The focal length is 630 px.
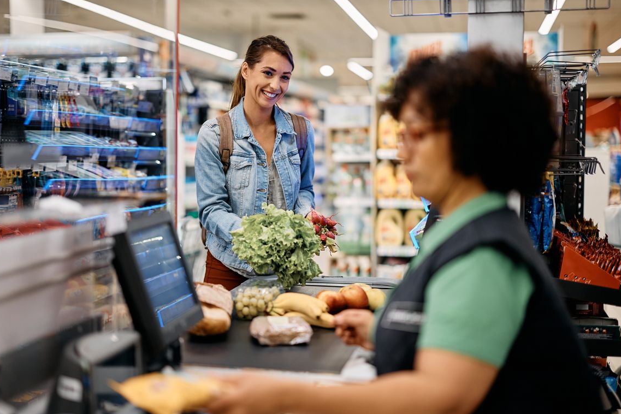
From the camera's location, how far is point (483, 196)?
43.8 inches

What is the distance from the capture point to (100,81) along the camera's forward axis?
467 centimetres

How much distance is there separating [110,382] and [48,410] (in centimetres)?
11

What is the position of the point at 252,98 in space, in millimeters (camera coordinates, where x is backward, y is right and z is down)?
(-2796, -260, -484)

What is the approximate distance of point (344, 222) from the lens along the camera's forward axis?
268 inches

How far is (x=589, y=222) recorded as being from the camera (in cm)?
316

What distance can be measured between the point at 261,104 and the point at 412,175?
5.54 feet

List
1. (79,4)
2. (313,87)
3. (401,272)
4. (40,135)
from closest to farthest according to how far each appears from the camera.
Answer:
(40,135), (401,272), (79,4), (313,87)

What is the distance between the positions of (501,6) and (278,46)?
0.95 metres

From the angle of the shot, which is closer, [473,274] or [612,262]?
[473,274]

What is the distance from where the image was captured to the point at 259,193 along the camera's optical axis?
2.72 m

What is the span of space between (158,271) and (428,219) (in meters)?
1.19

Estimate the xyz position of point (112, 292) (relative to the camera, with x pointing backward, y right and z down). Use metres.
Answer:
(-1.40, -0.44, 0.19)

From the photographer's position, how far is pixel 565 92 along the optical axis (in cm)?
297

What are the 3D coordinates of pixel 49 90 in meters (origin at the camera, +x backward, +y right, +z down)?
(-4.01, -1.67, -0.75)

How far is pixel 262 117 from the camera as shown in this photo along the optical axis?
282cm

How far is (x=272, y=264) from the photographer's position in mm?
2107

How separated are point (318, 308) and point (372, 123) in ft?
15.6

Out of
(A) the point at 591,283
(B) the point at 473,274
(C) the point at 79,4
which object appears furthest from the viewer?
(C) the point at 79,4

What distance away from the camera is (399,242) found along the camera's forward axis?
253 inches

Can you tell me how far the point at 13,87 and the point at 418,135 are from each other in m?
3.35

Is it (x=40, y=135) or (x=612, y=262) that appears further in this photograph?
(x=40, y=135)
